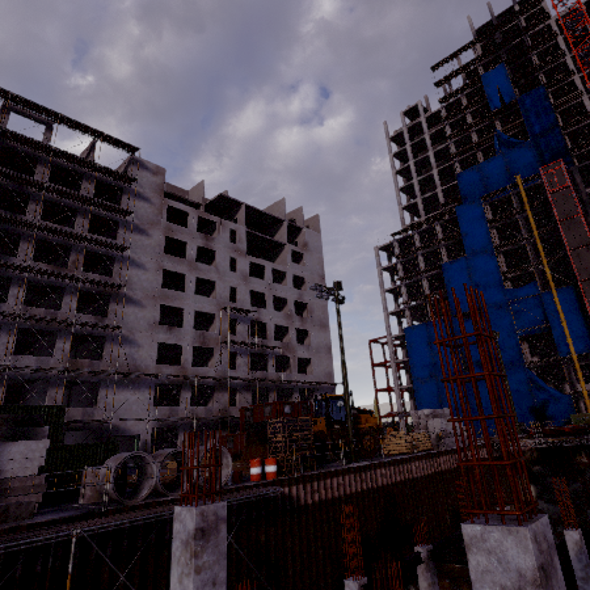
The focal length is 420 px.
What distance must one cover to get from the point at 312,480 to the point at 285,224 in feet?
152

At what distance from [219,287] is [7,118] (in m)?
26.2

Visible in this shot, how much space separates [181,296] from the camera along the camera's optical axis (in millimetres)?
47103

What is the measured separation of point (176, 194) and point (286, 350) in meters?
25.2

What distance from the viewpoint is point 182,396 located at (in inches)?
1747

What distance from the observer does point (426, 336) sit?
61.6 meters

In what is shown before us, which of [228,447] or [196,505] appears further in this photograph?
[228,447]

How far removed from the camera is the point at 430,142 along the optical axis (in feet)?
242

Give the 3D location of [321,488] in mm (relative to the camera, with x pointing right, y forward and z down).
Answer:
(1423, 21965, 9568)

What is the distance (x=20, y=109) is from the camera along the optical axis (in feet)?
130

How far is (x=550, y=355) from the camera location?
5482cm

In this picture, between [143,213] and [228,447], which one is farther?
[143,213]

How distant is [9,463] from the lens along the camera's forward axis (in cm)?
1614

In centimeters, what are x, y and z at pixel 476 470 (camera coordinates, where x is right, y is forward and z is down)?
(175, 410, 166)

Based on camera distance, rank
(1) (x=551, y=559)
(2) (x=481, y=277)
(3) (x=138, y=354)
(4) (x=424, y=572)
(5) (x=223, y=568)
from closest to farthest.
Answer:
(1) (x=551, y=559) < (5) (x=223, y=568) < (4) (x=424, y=572) < (3) (x=138, y=354) < (2) (x=481, y=277)

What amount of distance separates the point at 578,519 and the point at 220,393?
33947mm

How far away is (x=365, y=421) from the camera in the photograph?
30.5 meters

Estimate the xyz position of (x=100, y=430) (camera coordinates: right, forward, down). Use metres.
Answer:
(-16.51, 38.17, 11.38)

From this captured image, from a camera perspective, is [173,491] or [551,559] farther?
[173,491]

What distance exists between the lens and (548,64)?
5996cm

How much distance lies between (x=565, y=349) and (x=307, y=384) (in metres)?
32.0

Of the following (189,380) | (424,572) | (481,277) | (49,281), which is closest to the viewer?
(424,572)

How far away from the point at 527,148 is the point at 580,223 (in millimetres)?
16914
